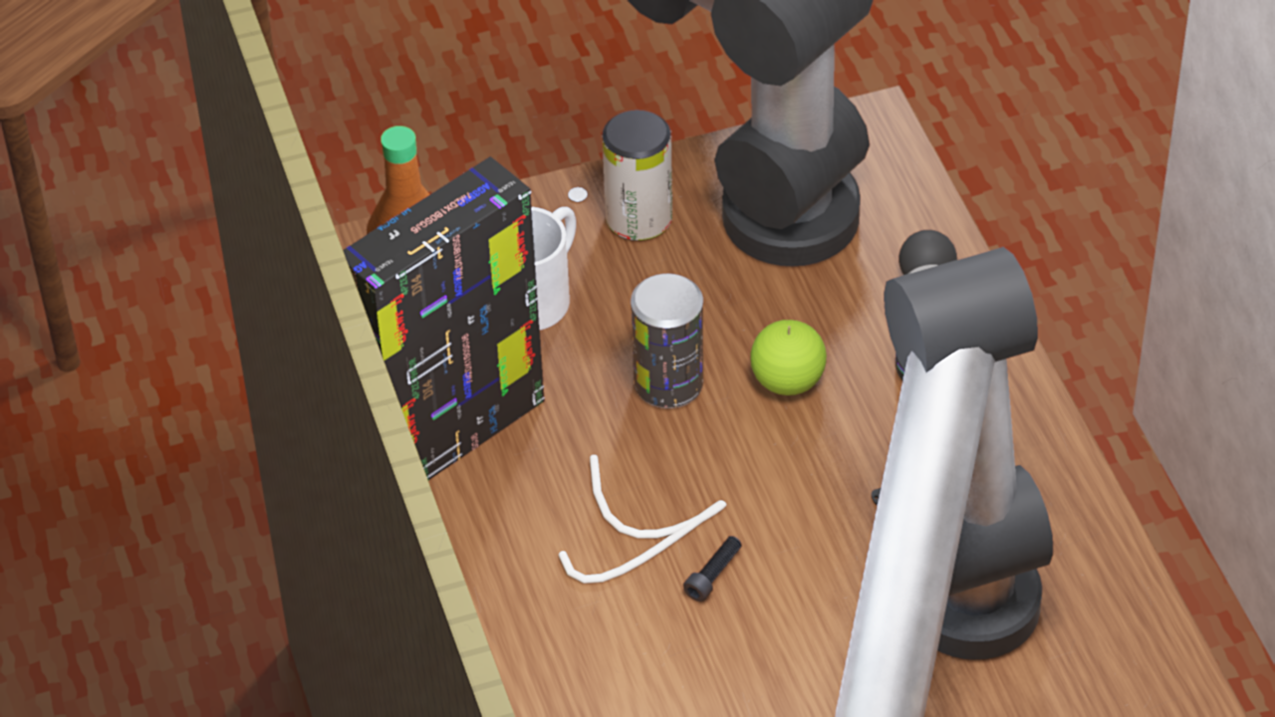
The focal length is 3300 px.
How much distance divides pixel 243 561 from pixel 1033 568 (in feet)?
4.147

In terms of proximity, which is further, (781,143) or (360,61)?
(360,61)

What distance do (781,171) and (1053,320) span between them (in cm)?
100.7

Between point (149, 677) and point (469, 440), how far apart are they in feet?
2.695

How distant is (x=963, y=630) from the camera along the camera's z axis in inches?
113.18

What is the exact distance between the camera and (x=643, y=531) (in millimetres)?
2991

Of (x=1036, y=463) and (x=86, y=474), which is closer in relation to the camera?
(x=1036, y=463)

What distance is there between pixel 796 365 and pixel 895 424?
1.140 ft

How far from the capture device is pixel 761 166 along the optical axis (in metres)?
3.134

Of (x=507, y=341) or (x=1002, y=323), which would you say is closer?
(x=1002, y=323)

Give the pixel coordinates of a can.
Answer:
(667, 341)

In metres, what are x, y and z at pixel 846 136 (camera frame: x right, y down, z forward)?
(0.200, -0.212, 3.161)

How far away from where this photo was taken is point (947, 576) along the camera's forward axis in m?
2.690

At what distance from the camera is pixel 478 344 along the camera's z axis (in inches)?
117.03

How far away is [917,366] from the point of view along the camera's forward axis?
2709mm

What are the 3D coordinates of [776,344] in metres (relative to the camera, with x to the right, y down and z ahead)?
(0.129, -0.013, 3.063)

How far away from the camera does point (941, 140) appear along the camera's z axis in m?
4.253

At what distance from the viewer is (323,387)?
2.622 meters
